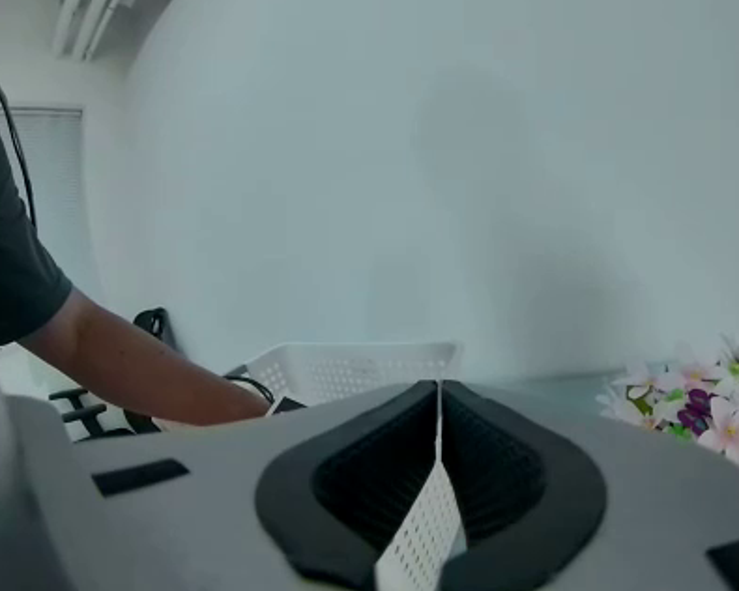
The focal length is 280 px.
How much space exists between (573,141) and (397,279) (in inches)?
17.71

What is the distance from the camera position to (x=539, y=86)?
343 millimetres

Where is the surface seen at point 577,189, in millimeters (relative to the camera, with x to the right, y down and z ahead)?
(349, -172, 372)

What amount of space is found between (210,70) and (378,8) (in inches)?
28.34

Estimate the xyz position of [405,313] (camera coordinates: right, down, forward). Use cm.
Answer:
(7.9, 4.1, 64.5)

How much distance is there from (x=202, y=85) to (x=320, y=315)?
945mm

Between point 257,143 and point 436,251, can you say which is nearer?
point 436,251

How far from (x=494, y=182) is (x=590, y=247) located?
0.697ft

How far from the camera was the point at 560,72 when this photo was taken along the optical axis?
0.313m

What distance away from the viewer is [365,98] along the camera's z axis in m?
0.527

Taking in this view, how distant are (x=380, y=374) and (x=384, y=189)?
368 millimetres

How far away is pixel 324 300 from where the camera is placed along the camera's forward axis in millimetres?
770

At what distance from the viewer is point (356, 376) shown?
0.477 meters

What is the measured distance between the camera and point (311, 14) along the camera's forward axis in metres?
0.528

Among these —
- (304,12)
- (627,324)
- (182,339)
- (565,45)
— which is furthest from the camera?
(182,339)

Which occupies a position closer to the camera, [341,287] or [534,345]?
[534,345]

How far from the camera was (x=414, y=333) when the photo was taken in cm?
65.0

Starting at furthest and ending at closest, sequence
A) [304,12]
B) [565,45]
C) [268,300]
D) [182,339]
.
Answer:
[182,339]
[268,300]
[304,12]
[565,45]

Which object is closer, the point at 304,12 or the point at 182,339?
the point at 304,12

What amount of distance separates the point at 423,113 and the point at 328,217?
0.331m

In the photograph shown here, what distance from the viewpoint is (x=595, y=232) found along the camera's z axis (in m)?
0.378

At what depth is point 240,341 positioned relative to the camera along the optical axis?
108.7 cm

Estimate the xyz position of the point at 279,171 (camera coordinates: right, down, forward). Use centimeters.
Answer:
(-25.4, -32.3, 72.4)
